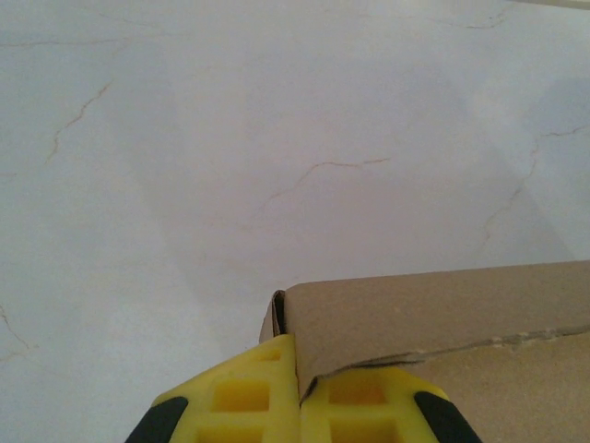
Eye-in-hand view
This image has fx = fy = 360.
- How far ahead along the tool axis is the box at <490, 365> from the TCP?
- 6.3cm more.
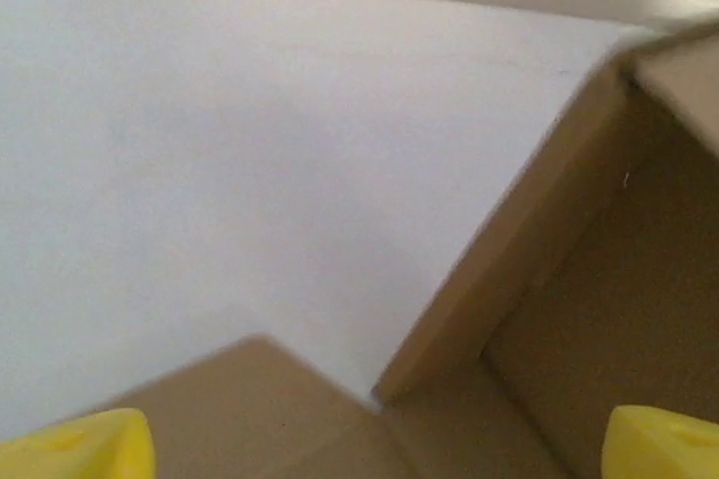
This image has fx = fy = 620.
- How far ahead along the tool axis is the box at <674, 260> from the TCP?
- 7.5cm more.
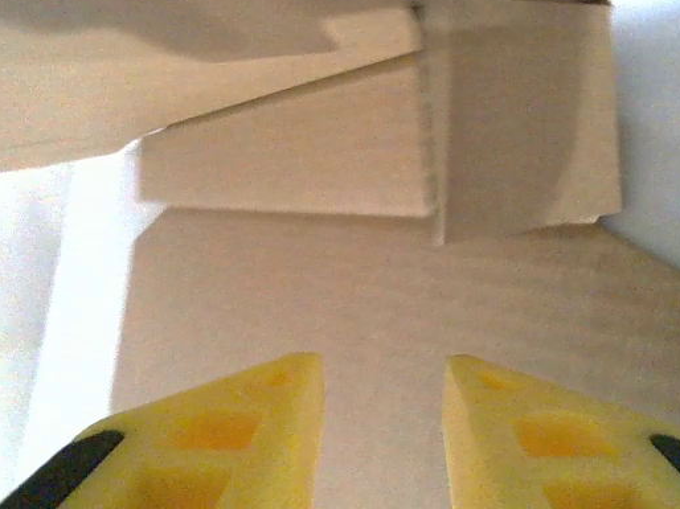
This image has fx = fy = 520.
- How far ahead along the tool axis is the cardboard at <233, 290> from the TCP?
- 12.7cm more.
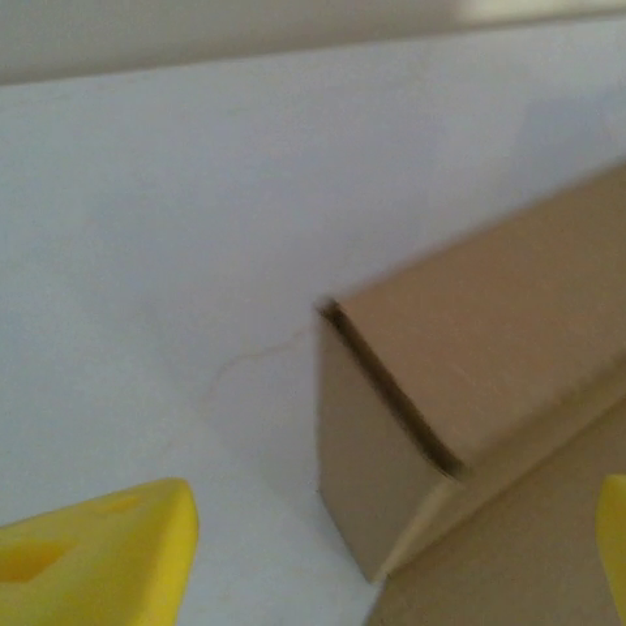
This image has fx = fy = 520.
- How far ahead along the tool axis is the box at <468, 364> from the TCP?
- 3.3cm more.
